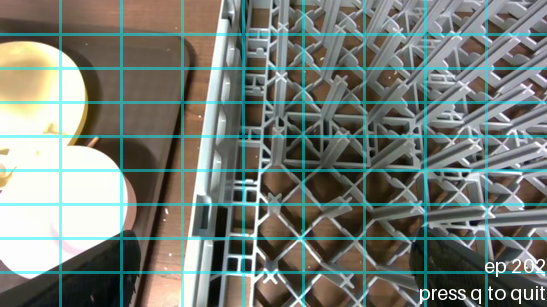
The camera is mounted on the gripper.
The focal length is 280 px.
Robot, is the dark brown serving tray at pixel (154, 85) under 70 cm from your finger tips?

yes

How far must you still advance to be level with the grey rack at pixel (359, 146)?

20.5 cm

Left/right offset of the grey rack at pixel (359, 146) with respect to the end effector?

right 9.4 cm

